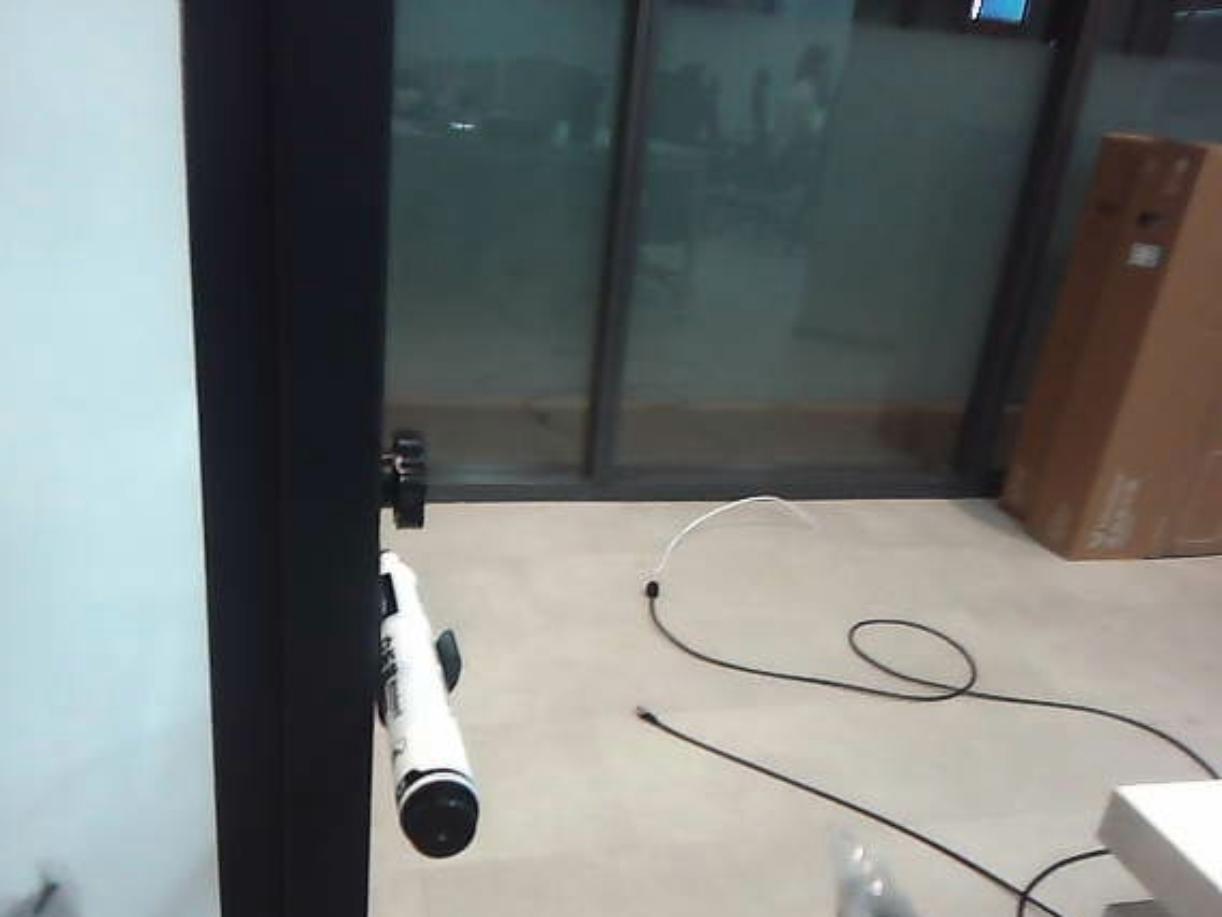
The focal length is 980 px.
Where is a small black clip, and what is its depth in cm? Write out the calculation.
Position in the image: (407, 476)
Edge pixels: (405, 431), (405, 528)
Size in pixels = 528 - 431 = 97 px
Real size ≈ 2.1 cm
Depth = focal length × real size / size in pixels = 980 × 2.1 / 97 = 21.2 cm
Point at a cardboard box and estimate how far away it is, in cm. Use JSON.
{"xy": [1137, 345], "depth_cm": 222.3}
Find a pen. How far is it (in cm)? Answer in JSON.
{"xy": [416, 724], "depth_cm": 20.3}
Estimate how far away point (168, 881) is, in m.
0.245
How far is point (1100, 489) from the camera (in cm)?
236.4
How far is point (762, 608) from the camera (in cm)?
206.1
